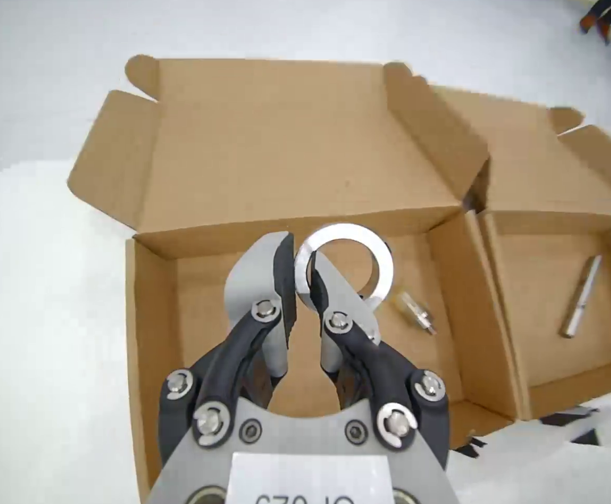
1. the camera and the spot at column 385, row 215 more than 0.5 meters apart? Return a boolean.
False
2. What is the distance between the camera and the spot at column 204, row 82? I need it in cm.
30.9 centimeters
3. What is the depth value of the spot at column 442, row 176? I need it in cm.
27.7 centimeters
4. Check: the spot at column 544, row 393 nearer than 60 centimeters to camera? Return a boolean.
True
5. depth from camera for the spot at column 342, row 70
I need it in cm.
34.8 centimeters
